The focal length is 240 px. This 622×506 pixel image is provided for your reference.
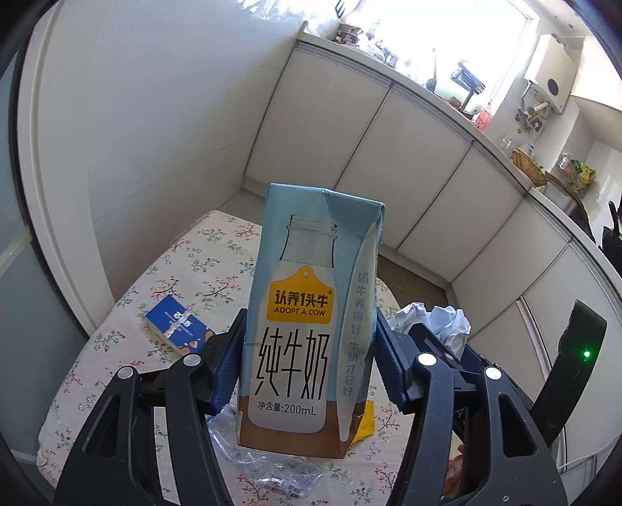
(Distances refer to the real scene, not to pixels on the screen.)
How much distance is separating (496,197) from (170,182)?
1238 millimetres

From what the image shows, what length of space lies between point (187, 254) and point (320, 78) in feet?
2.578

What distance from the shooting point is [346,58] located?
65.9 cm

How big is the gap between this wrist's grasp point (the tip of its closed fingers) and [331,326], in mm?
40

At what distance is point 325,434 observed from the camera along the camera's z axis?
8.0cm

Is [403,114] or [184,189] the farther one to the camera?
[403,114]

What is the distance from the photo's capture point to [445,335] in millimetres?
154

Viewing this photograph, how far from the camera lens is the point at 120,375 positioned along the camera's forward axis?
0.055 metres

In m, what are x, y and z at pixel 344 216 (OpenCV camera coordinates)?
(0.014, -0.016, 0.097)

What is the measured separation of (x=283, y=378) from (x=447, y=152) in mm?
1008

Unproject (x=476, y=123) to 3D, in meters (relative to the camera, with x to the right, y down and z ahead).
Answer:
(1.055, -0.827, 1.079)

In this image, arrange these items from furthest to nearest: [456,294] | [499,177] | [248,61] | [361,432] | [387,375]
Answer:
[456,294] > [499,177] > [248,61] > [361,432] > [387,375]

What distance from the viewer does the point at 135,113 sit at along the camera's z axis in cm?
27.1

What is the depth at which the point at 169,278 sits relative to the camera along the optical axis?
13.57 inches

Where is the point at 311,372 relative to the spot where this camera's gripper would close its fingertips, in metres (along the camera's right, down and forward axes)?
(0.001, 0.012, -0.044)

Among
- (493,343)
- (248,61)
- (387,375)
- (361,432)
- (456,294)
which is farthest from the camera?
(456,294)

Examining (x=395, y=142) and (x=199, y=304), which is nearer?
(x=199, y=304)

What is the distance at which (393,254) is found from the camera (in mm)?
1143

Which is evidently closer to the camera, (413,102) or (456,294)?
(413,102)

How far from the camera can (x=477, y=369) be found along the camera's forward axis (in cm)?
15.5

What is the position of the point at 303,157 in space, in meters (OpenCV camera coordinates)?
(-0.028, -0.398, 0.935)

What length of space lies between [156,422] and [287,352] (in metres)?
0.263

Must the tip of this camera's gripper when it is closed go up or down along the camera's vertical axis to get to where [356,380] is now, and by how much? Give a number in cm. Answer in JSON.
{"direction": "down", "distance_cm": 1.7}

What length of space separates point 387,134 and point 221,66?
0.646 meters

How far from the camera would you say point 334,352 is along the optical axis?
0.295 ft

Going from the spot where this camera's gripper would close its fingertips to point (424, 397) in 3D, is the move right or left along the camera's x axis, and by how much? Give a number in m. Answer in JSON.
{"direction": "right", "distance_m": 0.035}
